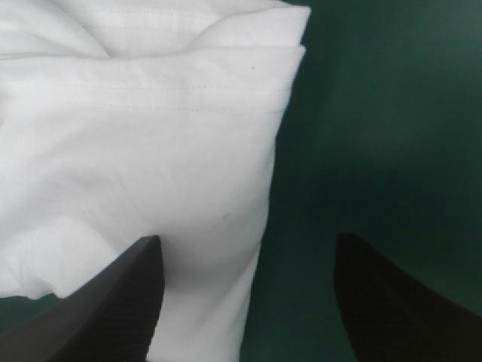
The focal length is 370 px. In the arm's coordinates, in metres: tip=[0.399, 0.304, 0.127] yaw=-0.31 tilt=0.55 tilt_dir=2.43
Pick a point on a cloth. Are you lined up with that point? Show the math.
Cloth: at (143, 107)
Spot straight below the gripper: (289, 228)
Error right in the picture ~ -0.042 m
Error up in the picture ~ 0.050 m
Picture right, in the arm's axes = (cos(yaw), sin(yaw)) = (cos(-0.31), sin(-0.31)) = (0.952, -0.305)
Picture up, in the arm's axes = (-sin(yaw), cos(yaw)) = (0.305, 0.952)
Move = error right * picture right + error up * picture up = -0.042 * (0.952, -0.305) + 0.050 * (0.305, 0.952) = (-0.025, 0.060) m
New position = tip + move = (0.399, 0.304) + (-0.025, 0.060) = (0.374, 0.364) m
Length of the move = sqrt((-0.025)**2 + 0.060**2) = 0.065 m
Lined up (within 0.02 m)? 0.065 >= 0.02, so no
